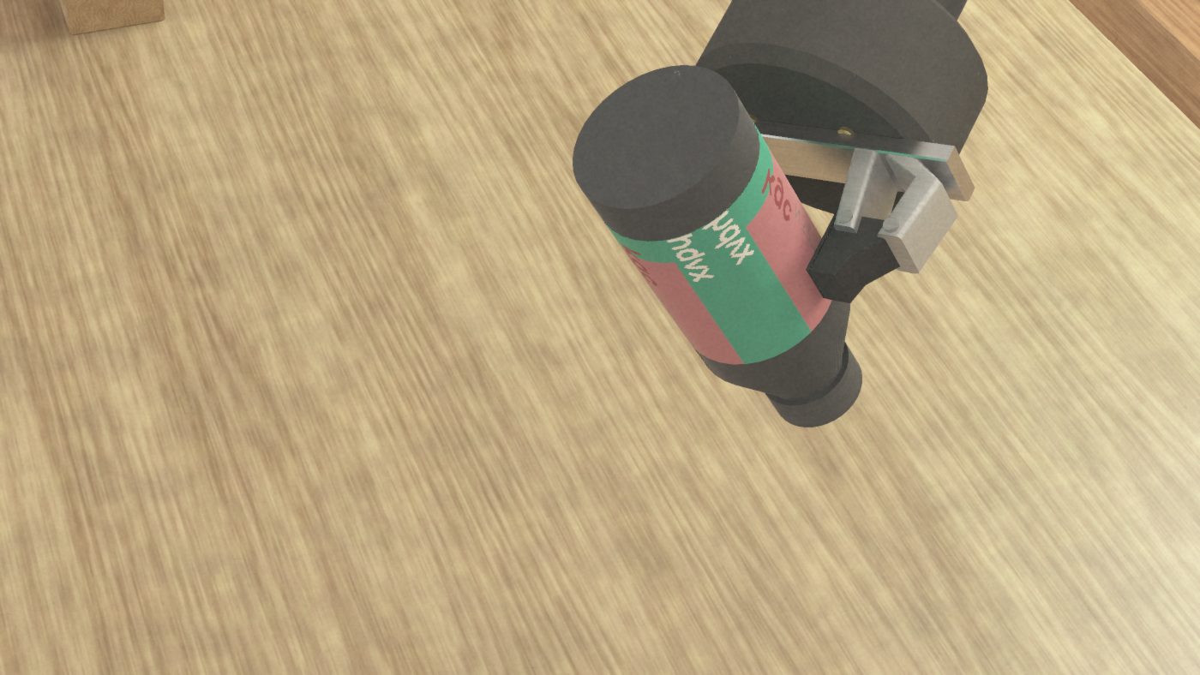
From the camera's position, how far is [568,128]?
243.3 centimetres

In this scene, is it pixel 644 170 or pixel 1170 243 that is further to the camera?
pixel 1170 243

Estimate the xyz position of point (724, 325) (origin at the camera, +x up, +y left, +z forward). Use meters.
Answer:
(0.003, -0.036, 0.604)

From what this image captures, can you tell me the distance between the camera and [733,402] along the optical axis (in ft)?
6.831

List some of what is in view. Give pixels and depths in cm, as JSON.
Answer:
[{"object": "bottle", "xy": [719, 237], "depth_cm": 57.6}]

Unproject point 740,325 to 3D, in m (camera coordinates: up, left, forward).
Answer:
(0.003, -0.040, 0.604)

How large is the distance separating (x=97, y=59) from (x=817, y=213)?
0.882m

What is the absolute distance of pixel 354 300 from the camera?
85.90 inches

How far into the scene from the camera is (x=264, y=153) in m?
2.374

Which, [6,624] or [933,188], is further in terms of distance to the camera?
[6,624]

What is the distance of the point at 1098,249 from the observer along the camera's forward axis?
7.520 ft

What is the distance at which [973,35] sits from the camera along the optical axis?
261.7cm

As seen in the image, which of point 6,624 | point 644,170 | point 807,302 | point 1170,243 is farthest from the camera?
point 1170,243

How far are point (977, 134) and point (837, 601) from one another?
77.6cm

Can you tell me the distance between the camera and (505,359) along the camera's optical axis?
211.9 cm

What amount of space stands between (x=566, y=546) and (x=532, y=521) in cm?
4.5

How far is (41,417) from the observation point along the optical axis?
2.030 metres

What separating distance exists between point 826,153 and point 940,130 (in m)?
0.035
